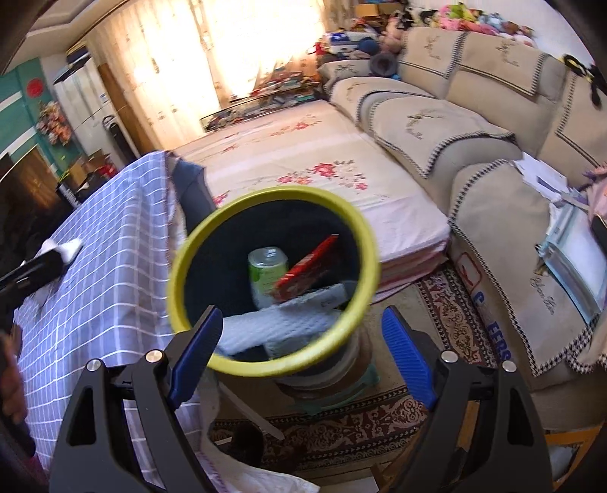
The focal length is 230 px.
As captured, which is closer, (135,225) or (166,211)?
(135,225)

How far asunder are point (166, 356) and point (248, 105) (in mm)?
2579

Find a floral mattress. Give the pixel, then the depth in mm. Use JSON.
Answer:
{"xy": [323, 178], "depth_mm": 1111}

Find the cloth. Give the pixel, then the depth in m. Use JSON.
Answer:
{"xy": [106, 258], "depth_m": 0.228}

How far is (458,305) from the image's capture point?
761mm

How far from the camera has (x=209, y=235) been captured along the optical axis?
0.295m

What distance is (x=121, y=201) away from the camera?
320 mm

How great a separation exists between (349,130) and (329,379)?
4.882ft

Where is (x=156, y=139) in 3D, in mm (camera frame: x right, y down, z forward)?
(-1767, -1325, 2219)

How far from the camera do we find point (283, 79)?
2.017m

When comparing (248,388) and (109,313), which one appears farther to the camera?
(248,388)

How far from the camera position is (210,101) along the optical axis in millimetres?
2123

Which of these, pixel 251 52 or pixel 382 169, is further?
pixel 251 52

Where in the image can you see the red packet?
(311, 269)

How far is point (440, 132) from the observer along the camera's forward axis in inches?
27.31

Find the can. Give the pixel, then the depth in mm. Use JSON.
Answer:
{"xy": [265, 269], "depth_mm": 326}

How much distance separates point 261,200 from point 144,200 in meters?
0.221

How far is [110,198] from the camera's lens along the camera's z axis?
340 millimetres

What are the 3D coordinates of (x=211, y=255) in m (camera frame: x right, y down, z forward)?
(-0.121, 0.010, 0.302)

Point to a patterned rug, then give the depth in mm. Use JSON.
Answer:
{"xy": [448, 318], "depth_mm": 743}

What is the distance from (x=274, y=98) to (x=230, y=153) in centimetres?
96.5

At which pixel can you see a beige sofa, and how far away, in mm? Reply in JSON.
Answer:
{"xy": [455, 125], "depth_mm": 690}

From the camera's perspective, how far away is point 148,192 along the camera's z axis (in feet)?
1.150
